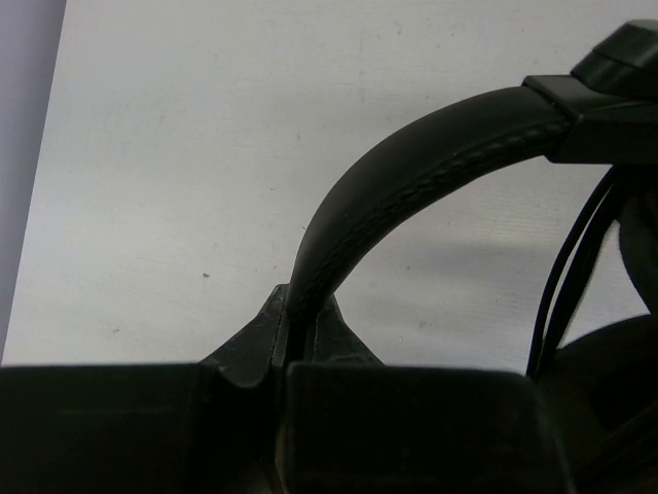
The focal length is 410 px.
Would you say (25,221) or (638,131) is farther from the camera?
(25,221)

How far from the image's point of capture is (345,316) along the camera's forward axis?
333 millimetres

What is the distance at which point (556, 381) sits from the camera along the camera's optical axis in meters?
0.159

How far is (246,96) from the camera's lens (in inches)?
14.88

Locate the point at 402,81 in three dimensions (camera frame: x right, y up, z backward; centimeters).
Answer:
(6.7, 13.9, -33.1)

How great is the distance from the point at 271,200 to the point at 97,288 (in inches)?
8.55

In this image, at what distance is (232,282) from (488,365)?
0.736ft

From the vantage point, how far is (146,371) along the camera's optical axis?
0.035m

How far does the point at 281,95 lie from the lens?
1.203 ft

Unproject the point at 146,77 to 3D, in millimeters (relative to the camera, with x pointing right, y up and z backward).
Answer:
(-183, 181, -419)

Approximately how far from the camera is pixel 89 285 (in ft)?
1.392

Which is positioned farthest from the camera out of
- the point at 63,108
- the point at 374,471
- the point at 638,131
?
the point at 63,108

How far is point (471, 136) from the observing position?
84 mm

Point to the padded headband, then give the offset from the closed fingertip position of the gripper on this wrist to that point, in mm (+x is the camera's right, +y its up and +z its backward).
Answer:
[411, 175], offset (25, 33, 61)

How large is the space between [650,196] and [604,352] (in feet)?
0.258

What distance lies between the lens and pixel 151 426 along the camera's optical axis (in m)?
0.035

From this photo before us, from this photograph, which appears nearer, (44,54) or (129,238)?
(129,238)
